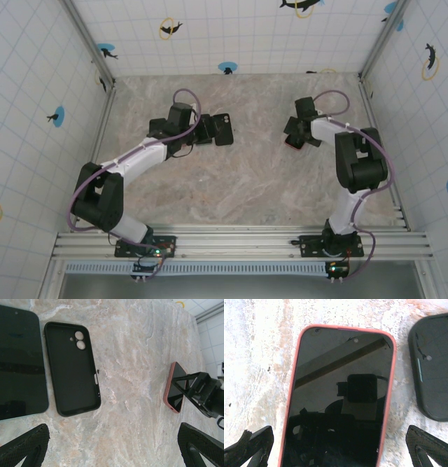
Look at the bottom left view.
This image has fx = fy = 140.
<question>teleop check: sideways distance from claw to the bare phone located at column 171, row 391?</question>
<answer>0.163 metres to the right</answer>
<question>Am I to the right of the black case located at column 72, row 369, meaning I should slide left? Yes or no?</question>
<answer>yes</answer>
